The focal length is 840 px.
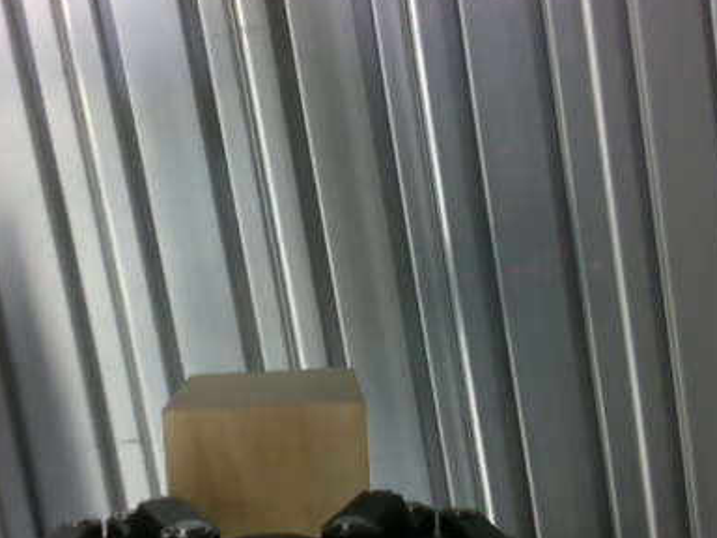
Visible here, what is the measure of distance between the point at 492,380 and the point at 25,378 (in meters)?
0.231

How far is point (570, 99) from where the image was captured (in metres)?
0.411

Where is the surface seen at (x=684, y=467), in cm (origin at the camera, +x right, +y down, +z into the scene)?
(16.2, 9.9, 43.9)

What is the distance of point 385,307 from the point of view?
0.416 m

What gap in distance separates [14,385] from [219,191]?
0.140 metres

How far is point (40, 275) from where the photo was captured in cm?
39.9

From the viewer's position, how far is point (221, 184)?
40.2 centimetres

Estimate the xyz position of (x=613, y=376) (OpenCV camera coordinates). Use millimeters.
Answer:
(125, 53, 429)

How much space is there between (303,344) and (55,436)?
0.433 ft

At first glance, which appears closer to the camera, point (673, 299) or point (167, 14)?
point (167, 14)

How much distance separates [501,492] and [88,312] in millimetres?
225

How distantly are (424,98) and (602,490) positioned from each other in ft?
0.704

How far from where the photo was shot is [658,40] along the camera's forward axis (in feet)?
1.344

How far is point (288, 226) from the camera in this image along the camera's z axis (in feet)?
1.335

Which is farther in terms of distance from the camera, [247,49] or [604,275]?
[604,275]

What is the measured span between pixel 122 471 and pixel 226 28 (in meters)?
0.222

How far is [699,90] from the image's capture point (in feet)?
1.357

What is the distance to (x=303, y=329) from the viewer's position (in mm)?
414

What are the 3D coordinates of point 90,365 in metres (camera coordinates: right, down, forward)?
(-0.132, 0.047, 0.406)

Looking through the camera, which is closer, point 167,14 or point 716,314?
point 167,14

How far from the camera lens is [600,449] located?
0.435 meters
